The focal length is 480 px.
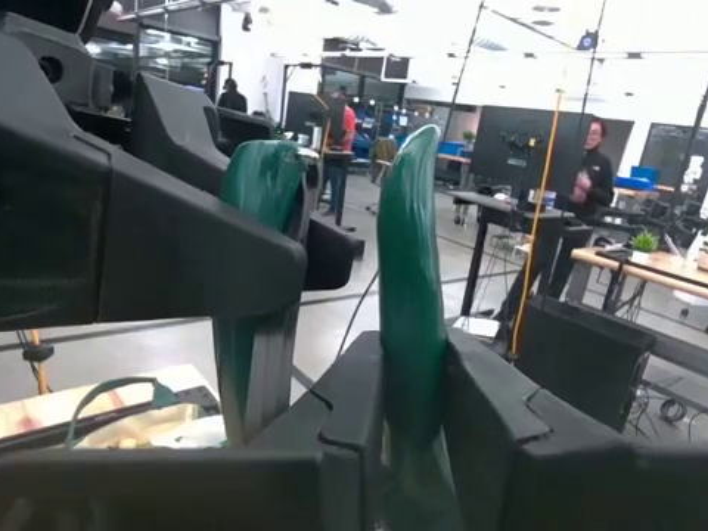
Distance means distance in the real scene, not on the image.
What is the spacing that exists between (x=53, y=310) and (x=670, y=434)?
292.2 cm

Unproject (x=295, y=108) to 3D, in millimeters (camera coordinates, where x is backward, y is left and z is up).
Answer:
(-4804, 580, 1575)

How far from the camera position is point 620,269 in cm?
237.6

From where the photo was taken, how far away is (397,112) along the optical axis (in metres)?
5.759

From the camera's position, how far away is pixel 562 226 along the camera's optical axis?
2566 millimetres

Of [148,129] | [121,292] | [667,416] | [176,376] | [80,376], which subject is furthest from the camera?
[667,416]

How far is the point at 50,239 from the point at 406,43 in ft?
19.769

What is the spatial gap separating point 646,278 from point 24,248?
2661 mm

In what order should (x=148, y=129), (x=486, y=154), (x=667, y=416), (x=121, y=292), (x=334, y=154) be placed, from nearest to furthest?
(x=121, y=292) < (x=148, y=129) < (x=667, y=416) < (x=486, y=154) < (x=334, y=154)

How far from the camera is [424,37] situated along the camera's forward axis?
543.2 centimetres

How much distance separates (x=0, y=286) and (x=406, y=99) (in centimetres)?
599.9

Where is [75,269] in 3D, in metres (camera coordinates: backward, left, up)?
(-0.089, 0.052, -0.001)

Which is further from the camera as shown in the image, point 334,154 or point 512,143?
point 334,154

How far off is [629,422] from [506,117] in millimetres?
1797

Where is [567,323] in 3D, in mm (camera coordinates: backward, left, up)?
(-2262, -1027, -280)

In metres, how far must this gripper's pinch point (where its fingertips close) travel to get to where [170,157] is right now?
0.077

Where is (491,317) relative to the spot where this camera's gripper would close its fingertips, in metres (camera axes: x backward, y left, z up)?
(-3.249, -0.967, -0.352)

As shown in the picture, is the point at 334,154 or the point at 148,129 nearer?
the point at 148,129

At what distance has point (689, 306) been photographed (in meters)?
3.298

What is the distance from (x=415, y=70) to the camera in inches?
218.94

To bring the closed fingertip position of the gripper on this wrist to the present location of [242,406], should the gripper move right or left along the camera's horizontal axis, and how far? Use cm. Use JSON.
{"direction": "left", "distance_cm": 3.6}

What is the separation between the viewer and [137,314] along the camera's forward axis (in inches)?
3.58

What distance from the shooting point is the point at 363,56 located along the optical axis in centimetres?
564.2

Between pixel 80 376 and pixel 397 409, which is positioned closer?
pixel 397 409

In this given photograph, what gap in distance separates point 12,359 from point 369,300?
2.298 m

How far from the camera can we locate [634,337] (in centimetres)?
215.7

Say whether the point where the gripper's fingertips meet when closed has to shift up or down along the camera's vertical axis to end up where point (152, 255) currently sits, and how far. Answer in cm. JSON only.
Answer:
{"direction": "up", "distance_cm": 2.1}
